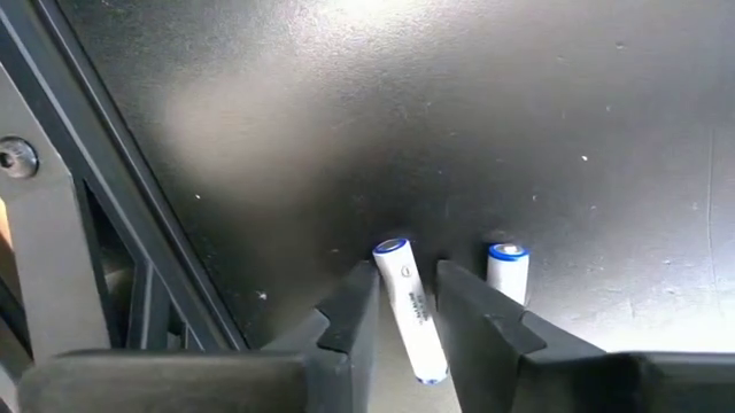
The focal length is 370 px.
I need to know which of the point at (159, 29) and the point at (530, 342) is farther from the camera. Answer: The point at (159, 29) is deeper.
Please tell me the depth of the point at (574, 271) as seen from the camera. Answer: About 0.104 m from the camera.
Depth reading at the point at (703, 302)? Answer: It's 0.103 m away.
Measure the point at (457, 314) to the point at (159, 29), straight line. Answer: Around 0.102 m, point to point.
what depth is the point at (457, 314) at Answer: It's 0.080 m away.
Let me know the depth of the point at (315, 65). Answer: About 0.094 m from the camera.
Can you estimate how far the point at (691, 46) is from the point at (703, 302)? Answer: Best guess: 0.069 m.
